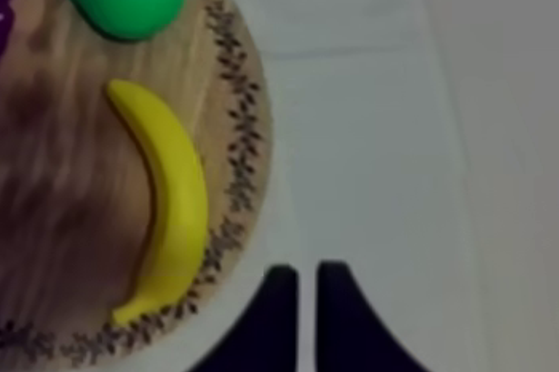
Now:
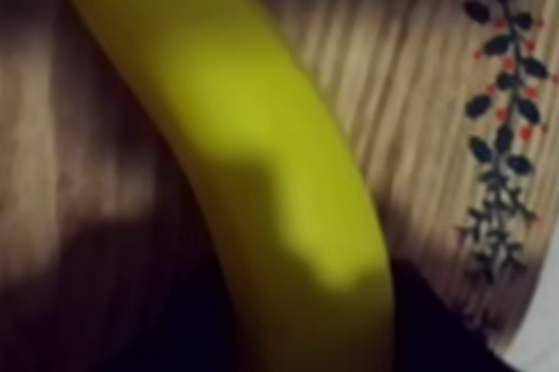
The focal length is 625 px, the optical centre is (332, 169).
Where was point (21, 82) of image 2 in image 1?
[86, 121]
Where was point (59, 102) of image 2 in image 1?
[97, 130]
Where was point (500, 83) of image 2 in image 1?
[242, 140]
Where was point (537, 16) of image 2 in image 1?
[257, 117]
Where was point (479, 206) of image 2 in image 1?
[233, 182]
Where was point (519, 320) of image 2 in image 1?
[251, 228]
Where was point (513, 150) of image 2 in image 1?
[246, 164]
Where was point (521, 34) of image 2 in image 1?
[250, 123]
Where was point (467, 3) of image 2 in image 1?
[230, 112]
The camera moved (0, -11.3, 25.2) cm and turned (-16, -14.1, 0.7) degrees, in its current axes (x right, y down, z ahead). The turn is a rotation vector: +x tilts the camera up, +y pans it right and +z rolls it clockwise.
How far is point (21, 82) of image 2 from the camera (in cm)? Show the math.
In image 1: (86, 121)
Lens distortion: too large to triangulate
Depth ≈ 11.2 cm
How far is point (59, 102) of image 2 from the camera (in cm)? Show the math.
In image 1: (97, 130)
Lens distortion: too large to triangulate
Depth ≈ 11.5 cm
